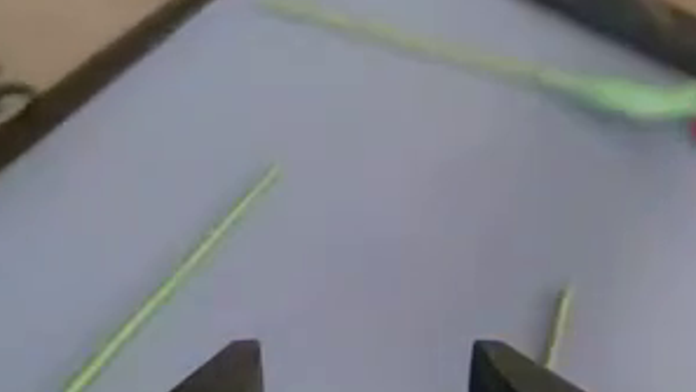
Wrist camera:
Q1. I need to know: is the surface at (385, 252) nearer the camera than the mat seen at (357, 374) is? Reply YES or NO.
A1. NO.

Q2. Which has the lower depth value, the surface at (378, 26) or the surface at (148, 45)?
A2. The surface at (148, 45).

Q3. Find the distance between the surface at (404, 339) and the camera.
A3. 30.9 centimeters.

Q4. The surface at (533, 252) — depth?
A4. 37.4 centimeters.

Q5. Find the distance between the surface at (87, 130) and the camera.
A5. 33.9 centimeters.

